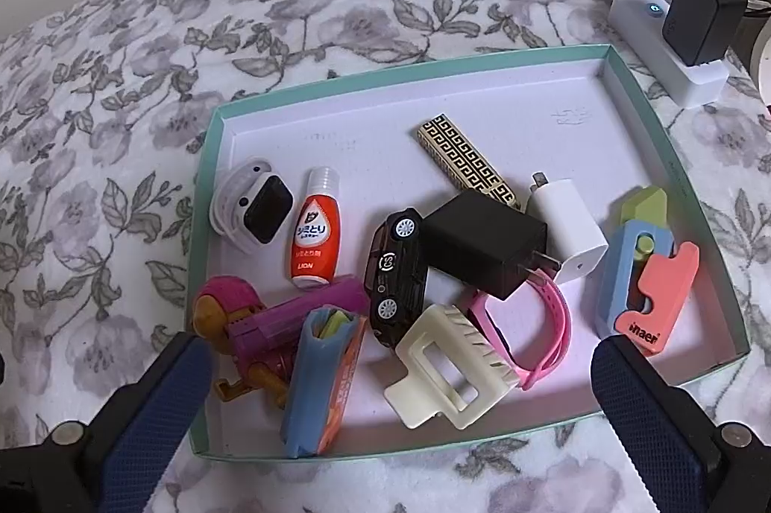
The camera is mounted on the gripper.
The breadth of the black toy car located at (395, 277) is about 3.1cm.
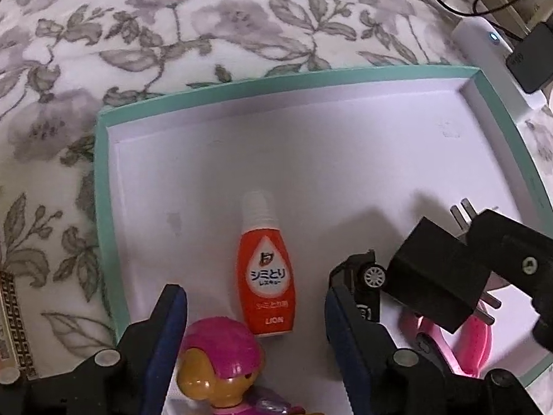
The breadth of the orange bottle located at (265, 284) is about 2.6cm.
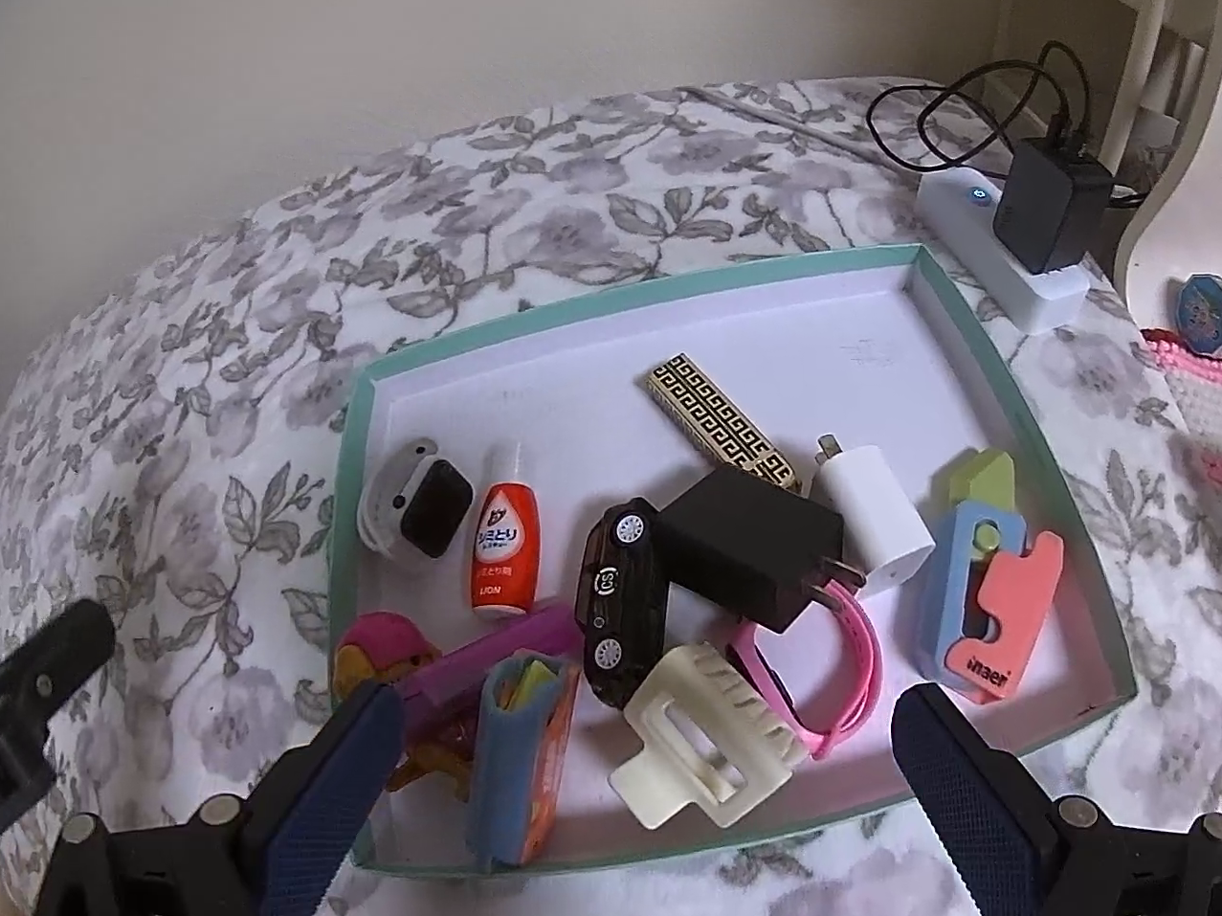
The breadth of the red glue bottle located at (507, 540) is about 2.5cm.
